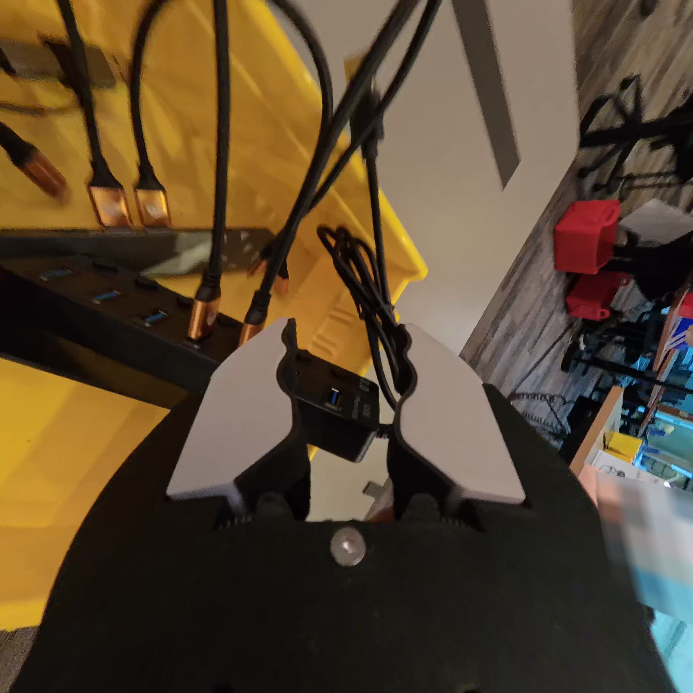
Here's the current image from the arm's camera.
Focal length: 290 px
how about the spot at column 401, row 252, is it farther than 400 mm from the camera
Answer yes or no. No.
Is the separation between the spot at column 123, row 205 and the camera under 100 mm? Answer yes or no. No.
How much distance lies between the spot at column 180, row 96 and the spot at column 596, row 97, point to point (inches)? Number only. 108.9
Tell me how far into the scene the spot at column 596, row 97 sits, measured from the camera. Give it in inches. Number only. 72.2
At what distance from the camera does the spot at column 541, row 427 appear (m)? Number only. 3.039
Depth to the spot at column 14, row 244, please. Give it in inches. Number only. 4.9
